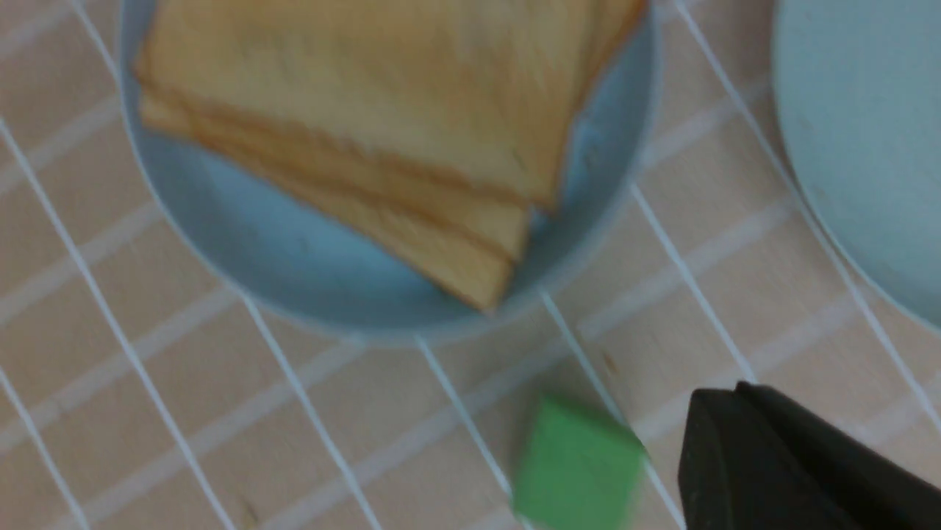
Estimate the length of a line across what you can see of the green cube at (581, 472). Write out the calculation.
Real size ≈ 3.5 cm
Endpoints: (525, 453), (632, 489)
Apparent size = √((632 − 525)² + (489 − 453)²) = 113 px
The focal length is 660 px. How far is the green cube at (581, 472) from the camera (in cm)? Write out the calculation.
Distance from the camera = focal length × real size / apparent size = 660 × 3.5 / 113 = 20.4 cm
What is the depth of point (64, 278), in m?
0.26
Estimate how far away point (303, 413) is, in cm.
25.2
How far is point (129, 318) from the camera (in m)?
0.26
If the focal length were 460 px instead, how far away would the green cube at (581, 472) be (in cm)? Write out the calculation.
Distance from the camera = focal length × real size / apparent size = 460 × 3.5 / 113 = 14.2 cm
